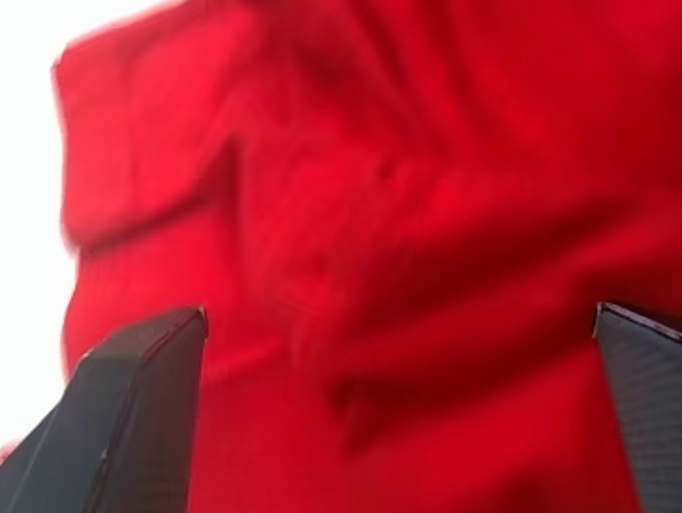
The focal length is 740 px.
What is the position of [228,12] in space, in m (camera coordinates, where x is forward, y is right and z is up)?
(0.189, -0.029, 0.062)

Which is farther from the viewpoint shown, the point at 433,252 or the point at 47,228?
the point at 47,228

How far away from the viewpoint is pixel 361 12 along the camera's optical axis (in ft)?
0.527

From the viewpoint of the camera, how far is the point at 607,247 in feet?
0.334

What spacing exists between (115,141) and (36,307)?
61 mm

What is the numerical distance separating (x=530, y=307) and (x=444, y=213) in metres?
0.018

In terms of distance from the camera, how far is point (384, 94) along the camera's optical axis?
0.142 m

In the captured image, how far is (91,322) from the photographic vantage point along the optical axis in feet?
0.599

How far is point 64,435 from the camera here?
0.218 feet

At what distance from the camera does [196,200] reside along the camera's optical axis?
182 mm

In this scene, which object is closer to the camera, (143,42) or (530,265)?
(530,265)

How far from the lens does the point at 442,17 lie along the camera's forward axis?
6.08 inches

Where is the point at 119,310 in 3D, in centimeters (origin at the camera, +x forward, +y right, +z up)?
(17.5, -5.3, -1.3)

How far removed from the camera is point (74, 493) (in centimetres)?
6.0

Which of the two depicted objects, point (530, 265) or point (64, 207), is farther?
point (64, 207)

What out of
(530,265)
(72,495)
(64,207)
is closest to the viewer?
(72,495)

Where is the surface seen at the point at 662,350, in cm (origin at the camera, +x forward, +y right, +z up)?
(8.4, 3.6, -1.1)

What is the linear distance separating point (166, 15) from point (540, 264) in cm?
15.1

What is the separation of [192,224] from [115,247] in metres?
0.027

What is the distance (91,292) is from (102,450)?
0.446 ft

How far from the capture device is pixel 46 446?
2.59 inches

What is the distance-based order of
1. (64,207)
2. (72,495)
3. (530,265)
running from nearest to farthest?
(72,495)
(530,265)
(64,207)
